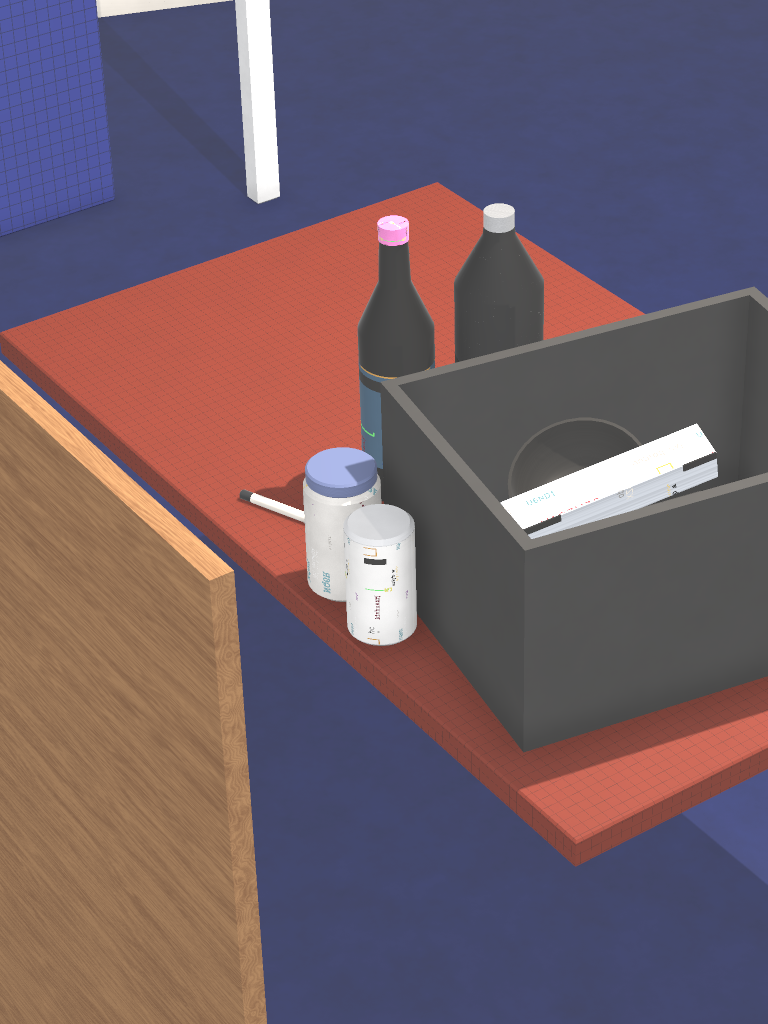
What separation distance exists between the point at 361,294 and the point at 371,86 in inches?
77.03

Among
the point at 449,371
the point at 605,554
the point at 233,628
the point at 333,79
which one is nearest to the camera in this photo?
the point at 233,628

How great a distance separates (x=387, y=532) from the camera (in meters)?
2.341

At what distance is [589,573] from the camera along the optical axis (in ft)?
7.178

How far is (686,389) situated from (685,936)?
0.742 metres

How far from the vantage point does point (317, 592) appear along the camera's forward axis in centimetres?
246.0

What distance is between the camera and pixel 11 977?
8.287 ft

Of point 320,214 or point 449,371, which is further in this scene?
point 320,214

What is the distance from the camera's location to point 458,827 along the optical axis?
10.173ft

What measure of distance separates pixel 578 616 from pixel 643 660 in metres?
0.097

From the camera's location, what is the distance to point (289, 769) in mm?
3198

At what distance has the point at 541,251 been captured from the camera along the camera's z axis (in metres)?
3.021

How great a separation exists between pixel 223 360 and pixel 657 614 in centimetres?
76.6

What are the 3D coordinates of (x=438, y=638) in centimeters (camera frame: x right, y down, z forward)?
(5.1, 11.9, 240.2)

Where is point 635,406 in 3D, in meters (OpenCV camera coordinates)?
(0.246, -0.103, 2.499)

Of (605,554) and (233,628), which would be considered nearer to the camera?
(233,628)

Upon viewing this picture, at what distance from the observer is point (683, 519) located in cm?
220.1

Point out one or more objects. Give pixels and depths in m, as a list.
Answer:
- box (617, 484): 2.308 m
- jar (328, 510): 2.394 m
